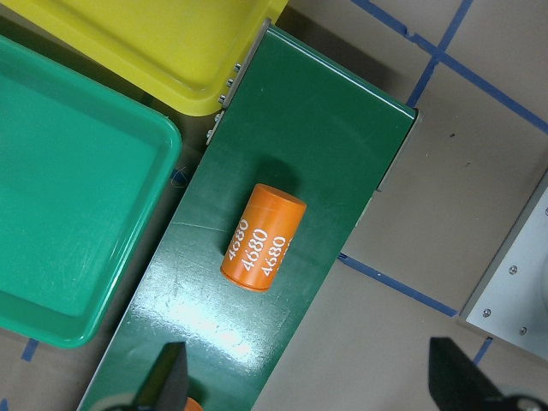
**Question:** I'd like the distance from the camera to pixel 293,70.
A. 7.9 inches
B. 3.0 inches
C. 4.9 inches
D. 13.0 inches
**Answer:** D.

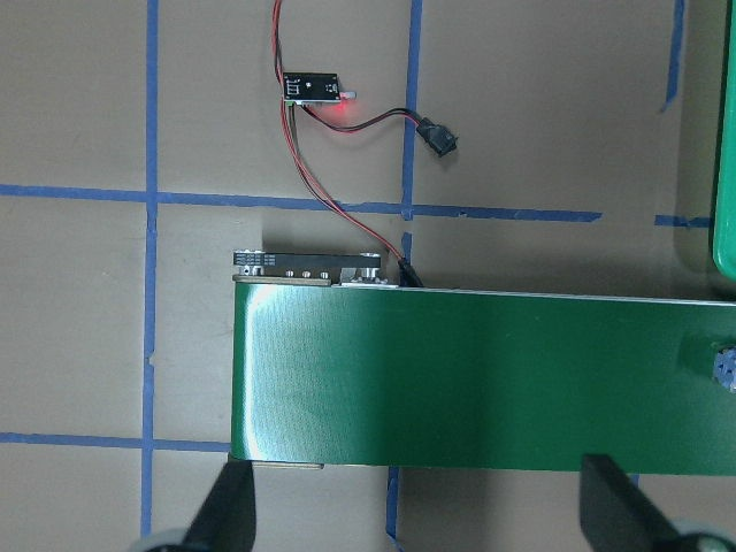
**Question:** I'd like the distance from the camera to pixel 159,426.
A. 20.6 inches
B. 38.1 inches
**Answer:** A.

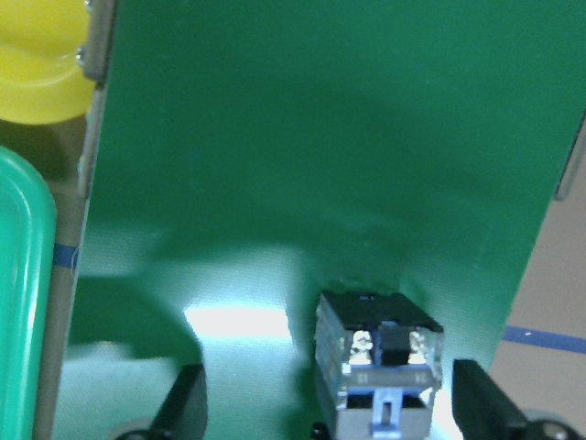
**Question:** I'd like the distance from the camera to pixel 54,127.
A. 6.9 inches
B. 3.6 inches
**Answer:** A.

